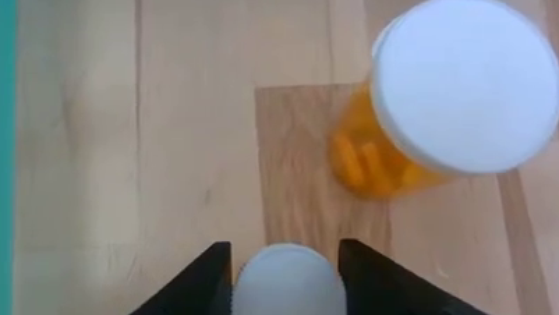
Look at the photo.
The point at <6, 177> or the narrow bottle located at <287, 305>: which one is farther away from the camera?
The point at <6, 177>.

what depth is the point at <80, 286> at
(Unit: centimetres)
About 14.8 cm.

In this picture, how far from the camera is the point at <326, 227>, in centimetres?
About 16.5 cm.

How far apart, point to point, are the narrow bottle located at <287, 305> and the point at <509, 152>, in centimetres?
About 6.1 cm.

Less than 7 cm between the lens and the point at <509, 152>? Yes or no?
No.

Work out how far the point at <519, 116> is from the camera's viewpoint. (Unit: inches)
About 4.3 in.

